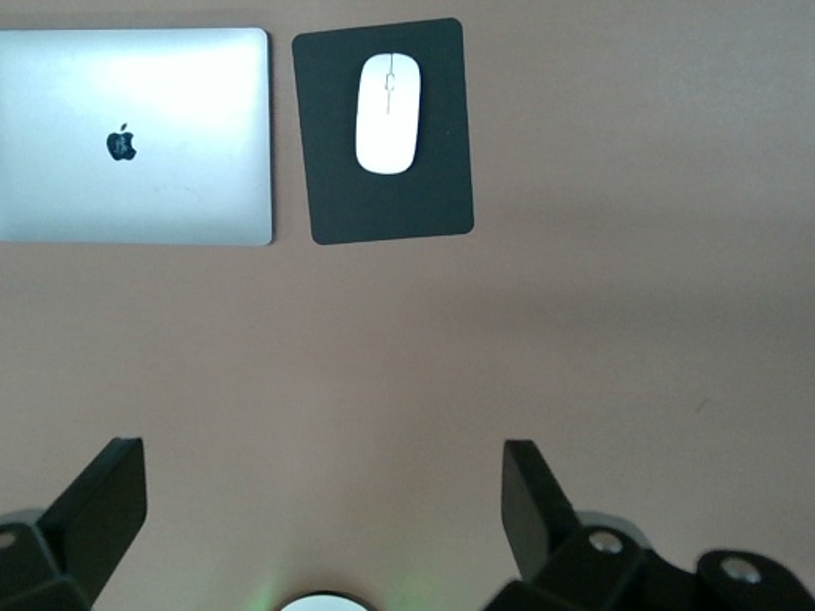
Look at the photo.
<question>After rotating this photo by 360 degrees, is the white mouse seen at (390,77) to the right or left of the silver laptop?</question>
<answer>right</answer>
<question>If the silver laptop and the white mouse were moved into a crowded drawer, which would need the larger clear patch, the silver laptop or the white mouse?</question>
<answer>the silver laptop</answer>
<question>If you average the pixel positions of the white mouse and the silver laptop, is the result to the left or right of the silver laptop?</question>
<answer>right</answer>
